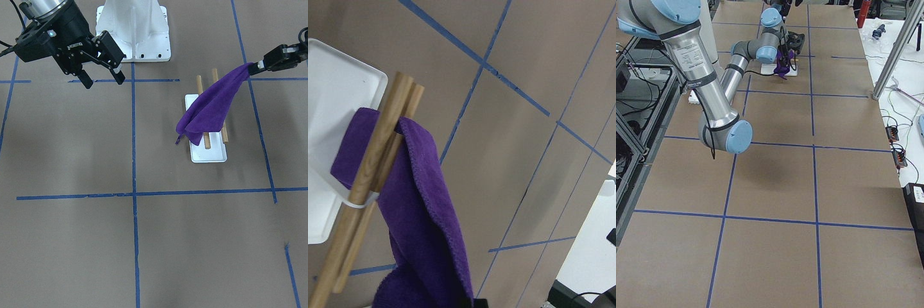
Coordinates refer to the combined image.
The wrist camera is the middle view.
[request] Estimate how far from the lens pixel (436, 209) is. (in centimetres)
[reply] Estimated at 20.5 centimetres.
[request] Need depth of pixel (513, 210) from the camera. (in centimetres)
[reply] Pixel (513, 210) sits about 83.8 centimetres away.
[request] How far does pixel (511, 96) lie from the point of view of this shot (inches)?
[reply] Around 24.2 inches.
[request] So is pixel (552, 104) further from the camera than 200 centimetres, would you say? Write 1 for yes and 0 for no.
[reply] 0
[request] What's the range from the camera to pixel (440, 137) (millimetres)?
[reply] Close to 505 millimetres.
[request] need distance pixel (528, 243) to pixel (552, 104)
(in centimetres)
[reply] It's about 51.5 centimetres.
